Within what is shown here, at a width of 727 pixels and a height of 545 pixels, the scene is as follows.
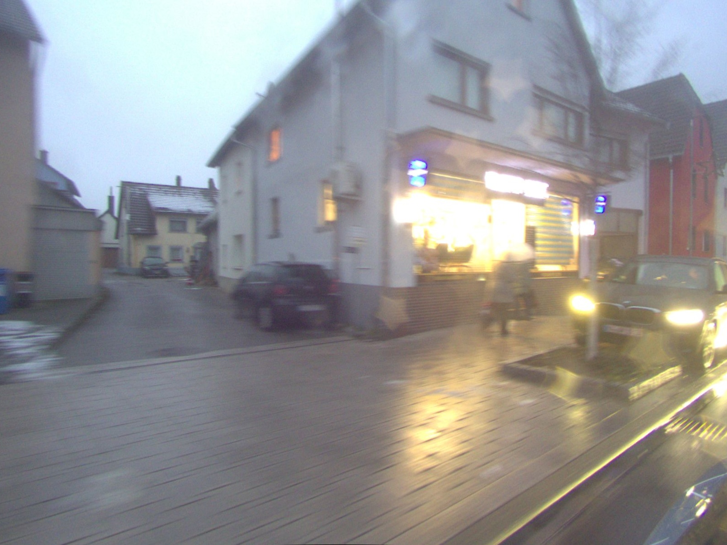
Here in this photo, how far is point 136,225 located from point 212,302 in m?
24.7

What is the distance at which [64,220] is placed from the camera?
13.7m

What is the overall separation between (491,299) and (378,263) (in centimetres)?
239

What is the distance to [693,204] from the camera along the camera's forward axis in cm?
2268

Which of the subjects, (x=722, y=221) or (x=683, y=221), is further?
(x=722, y=221)

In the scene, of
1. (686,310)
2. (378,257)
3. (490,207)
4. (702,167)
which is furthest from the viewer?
(702,167)

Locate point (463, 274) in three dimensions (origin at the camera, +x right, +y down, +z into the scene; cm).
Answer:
(222, 3, 1024)

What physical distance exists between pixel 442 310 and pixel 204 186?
125ft

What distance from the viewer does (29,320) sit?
902 cm

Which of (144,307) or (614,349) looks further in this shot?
(144,307)

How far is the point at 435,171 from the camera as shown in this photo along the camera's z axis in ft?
32.0

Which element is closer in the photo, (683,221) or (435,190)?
(435,190)

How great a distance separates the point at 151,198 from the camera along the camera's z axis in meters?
38.2

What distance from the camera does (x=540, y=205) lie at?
12.5 meters

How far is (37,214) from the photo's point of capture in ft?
43.3

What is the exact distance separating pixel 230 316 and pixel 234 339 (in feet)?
12.1

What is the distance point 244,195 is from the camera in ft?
58.9

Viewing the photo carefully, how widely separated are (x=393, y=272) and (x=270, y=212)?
26.6 ft

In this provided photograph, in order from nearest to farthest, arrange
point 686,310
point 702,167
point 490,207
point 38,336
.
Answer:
point 686,310 → point 38,336 → point 490,207 → point 702,167

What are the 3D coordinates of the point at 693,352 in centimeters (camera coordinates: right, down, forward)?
(476, 111, 682)

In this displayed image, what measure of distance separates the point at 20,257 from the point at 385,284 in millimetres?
10155

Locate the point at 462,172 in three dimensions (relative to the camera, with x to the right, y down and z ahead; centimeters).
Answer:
(217, -214, 1011)

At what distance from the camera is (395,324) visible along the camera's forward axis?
349 inches
